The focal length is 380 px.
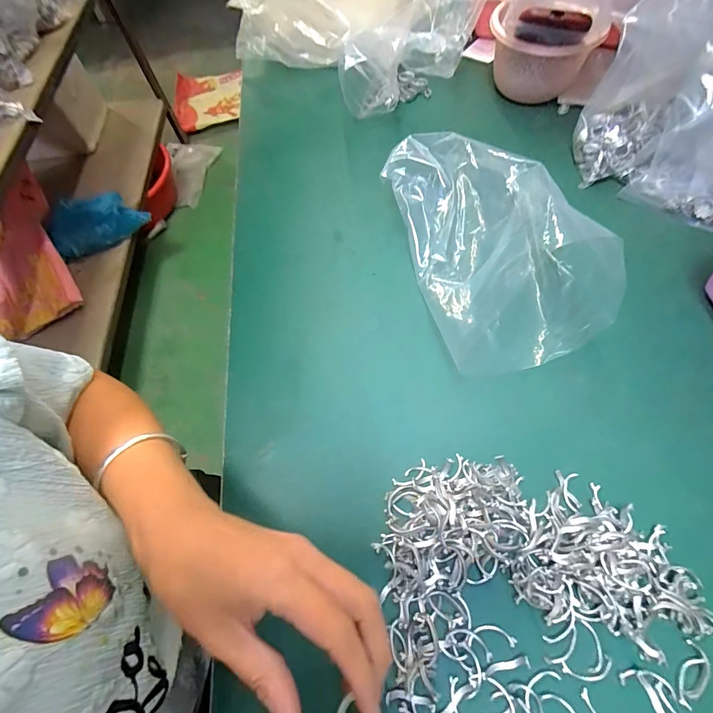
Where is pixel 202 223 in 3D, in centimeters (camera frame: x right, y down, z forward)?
(-59.4, -51.4, 146.7)

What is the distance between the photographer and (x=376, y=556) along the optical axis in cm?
31.0

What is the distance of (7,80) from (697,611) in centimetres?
140.8

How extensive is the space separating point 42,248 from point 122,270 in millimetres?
199

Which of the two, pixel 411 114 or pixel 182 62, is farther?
pixel 182 62

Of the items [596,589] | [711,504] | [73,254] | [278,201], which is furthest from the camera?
[73,254]

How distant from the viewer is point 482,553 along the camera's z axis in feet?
1.009

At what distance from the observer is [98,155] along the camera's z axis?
1355 mm

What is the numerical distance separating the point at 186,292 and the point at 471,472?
1.286m

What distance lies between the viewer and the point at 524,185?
1.193 feet

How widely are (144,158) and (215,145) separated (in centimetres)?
34.1

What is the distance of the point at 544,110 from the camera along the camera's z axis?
1.844 ft

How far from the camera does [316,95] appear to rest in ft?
1.948

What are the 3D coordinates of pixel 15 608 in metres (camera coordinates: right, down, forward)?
(-0.151, 0.112, 0.169)

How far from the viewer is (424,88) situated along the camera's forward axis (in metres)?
0.577

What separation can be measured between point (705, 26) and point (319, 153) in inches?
17.03

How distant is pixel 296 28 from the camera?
575mm

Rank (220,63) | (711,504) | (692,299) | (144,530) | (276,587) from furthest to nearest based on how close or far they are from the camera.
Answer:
(220,63) > (692,299) > (711,504) > (144,530) > (276,587)

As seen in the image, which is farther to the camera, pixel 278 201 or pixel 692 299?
pixel 278 201

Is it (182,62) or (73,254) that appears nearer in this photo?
(73,254)

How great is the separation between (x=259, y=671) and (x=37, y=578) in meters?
0.113

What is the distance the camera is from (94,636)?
19.3cm

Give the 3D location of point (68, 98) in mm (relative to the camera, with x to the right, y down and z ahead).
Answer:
(-881, -788, 1162)
